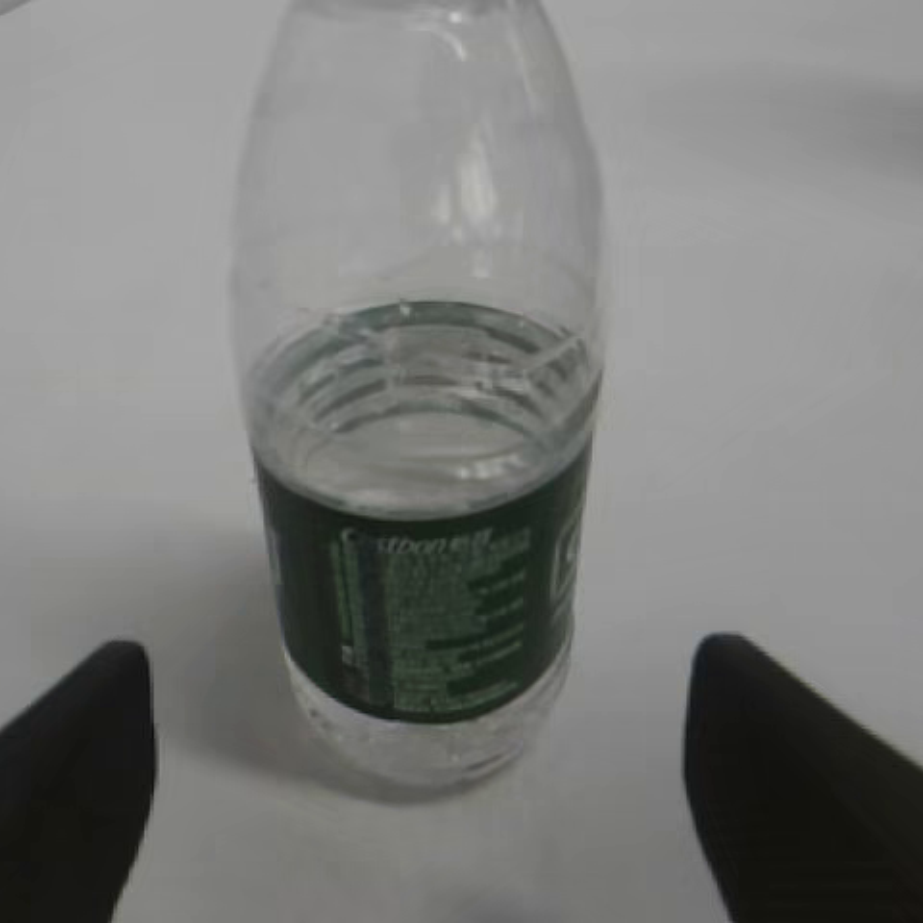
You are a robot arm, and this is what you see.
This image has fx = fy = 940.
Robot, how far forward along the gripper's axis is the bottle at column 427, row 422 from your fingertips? To be level with the bottle at column 427, row 422, the gripper must still advance 1.7 inches.
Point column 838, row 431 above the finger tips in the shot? Yes.
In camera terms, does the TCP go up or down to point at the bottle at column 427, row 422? To point right at the bottle at column 427, row 422, the image-frame shift for the gripper is up.
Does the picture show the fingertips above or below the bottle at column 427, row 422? In the picture, the fingertips are below the bottle at column 427, row 422.
